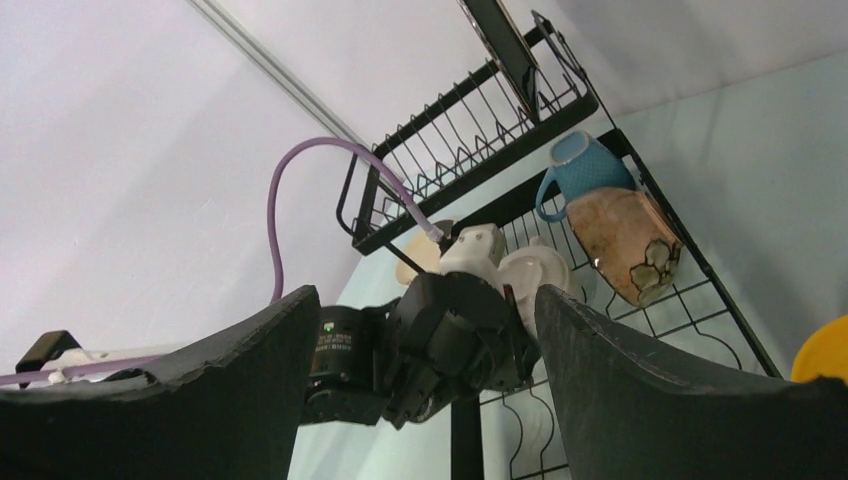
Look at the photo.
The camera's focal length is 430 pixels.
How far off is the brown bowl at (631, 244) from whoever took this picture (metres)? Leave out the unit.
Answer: 0.383
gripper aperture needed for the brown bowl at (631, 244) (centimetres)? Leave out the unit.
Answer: 7.9
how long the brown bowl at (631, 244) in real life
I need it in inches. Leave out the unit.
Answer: 4.5
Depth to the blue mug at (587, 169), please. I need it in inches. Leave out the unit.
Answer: 19.2
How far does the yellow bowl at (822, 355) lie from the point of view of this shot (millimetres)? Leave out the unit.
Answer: 279
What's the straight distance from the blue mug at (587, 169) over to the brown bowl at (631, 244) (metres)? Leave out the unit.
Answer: 0.133
